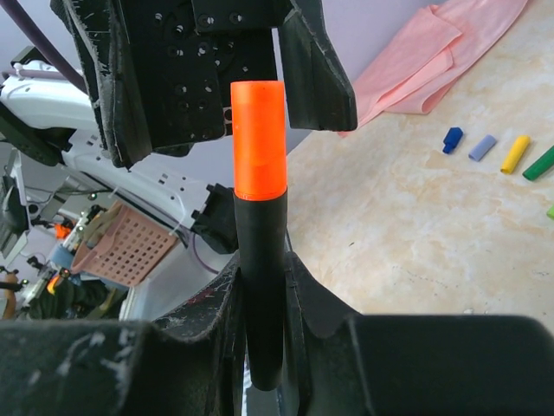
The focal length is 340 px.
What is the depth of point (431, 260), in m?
0.355
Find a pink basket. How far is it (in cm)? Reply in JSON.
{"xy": [135, 243], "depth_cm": 89.9}
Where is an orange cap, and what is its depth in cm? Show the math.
Location: (256, 100)
Edge pixels: (257, 82), (261, 200)
Size in pixels = sqrt((261 - 257)**2 + (200 - 82)**2) = 118 px
Real size ~ 3.2 cm
Depth = focal length * real size / size in pixels = 340 * 3.2 / 118 = 9.2 cm
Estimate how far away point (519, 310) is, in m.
0.272
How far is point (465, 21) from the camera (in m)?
0.541
